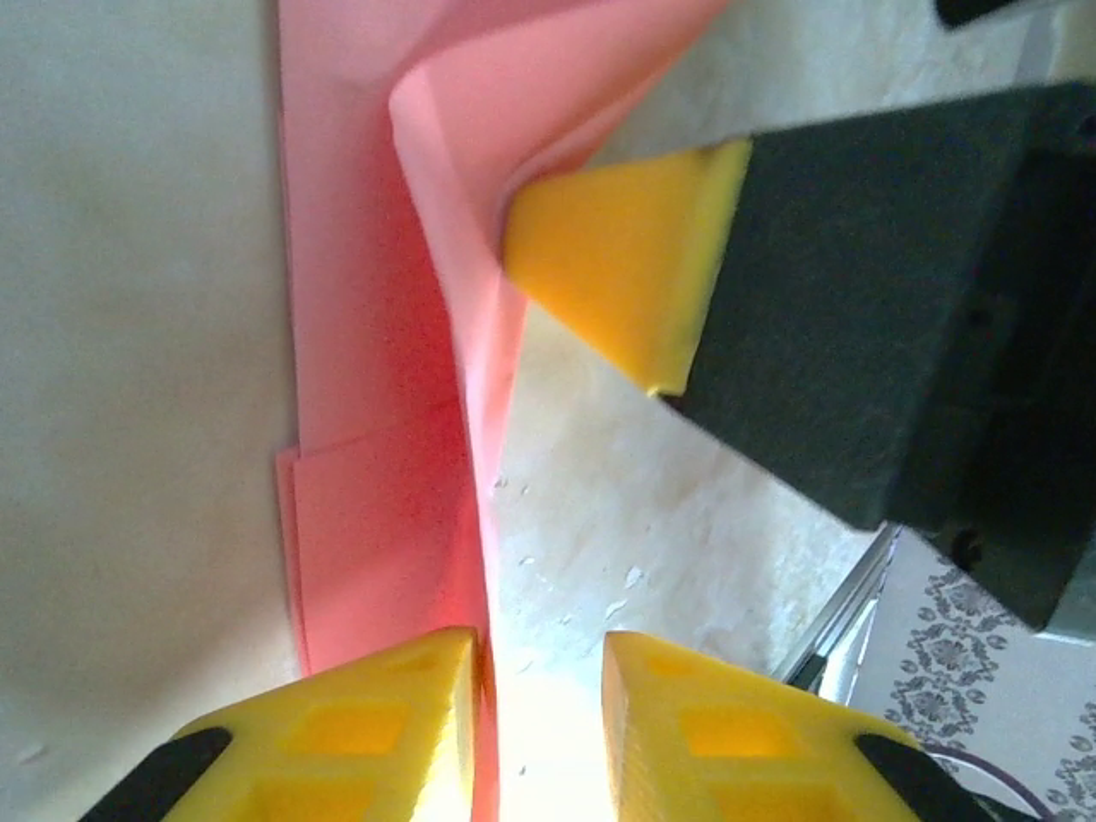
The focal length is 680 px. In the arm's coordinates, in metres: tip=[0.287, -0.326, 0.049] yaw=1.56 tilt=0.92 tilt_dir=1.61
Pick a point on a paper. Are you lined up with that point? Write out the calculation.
Paper: pixel (504, 93)
Going straight down, the gripper lands at: (384, 572)
Gap right in the image: about 0.030 m
Gap up in the image: about 0.073 m
Image right, in the arm's axes = (cos(yaw), sin(yaw)) = (cos(1.56), sin(1.56)) = (0.011, 1.000)
Image up, in the arm's axes = (-sin(yaw), cos(yaw)) = (-1.000, 0.011)
Move = gap right * image right + gap up * image up = 0.030 * (0.011, 1.000) + 0.073 * (-1.000, 0.011) = (-0.073, 0.031) m
New position = tip + move = (0.287, -0.326) + (-0.073, 0.031) = (0.214, -0.295) m
Length of the move = sqrt((-0.073)^2 + 0.031^2) = 0.079 m
Lined up (within 0.02 m)? 0.079 >= 0.02, so no
